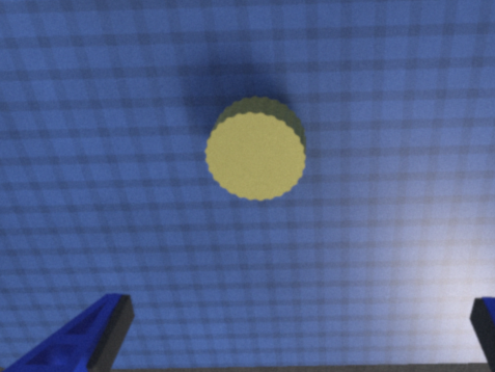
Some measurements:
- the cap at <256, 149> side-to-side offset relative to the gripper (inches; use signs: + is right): -1
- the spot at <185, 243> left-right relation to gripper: left
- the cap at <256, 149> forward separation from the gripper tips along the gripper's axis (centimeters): 12
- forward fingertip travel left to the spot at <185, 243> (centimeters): 14
